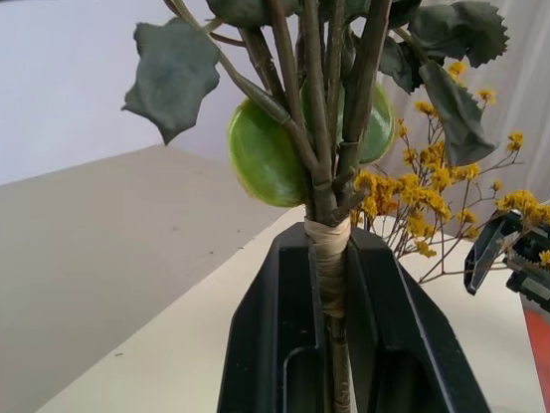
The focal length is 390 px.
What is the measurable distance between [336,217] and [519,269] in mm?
224

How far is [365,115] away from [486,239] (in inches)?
7.21

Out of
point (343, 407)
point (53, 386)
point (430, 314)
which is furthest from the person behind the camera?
point (53, 386)

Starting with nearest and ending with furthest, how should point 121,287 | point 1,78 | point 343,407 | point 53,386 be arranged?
point 343,407, point 53,386, point 121,287, point 1,78

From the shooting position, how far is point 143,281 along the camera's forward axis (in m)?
0.46

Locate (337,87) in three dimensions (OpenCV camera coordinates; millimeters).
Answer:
(14, -26, 83)

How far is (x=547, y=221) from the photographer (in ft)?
0.57

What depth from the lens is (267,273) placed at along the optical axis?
7.9cm

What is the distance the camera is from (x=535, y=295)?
0.24 meters

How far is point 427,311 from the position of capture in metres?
0.07

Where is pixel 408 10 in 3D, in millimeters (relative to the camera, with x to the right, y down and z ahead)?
(34, -50, 97)

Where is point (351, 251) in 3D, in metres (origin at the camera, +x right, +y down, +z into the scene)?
(0.017, 0.010, 0.086)

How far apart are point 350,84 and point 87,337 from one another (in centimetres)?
37.9

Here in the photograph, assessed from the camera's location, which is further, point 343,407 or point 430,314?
point 343,407

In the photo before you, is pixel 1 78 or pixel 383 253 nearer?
pixel 383 253

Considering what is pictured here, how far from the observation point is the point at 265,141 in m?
0.09

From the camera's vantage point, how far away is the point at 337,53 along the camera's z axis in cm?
8.0

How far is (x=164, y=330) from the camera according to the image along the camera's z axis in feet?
1.29

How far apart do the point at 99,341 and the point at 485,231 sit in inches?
13.50

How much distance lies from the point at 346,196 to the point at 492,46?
0.06m

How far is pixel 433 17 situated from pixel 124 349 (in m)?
0.37

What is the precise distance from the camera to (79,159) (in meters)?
0.72

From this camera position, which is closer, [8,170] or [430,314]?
[430,314]
